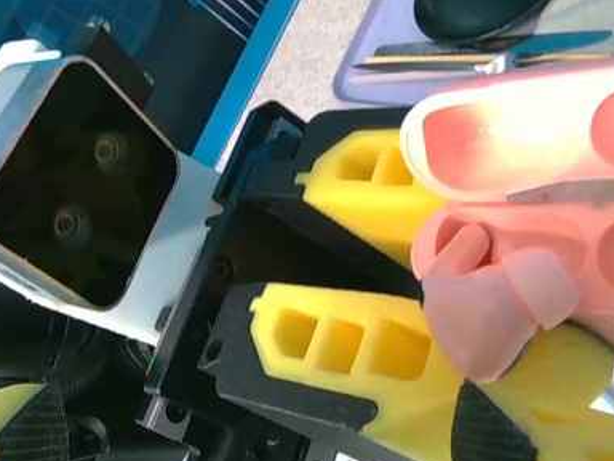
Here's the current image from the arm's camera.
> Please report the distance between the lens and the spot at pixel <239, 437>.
0.156 meters
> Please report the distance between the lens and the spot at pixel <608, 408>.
0.383 meters
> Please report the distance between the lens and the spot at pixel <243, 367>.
0.128 meters
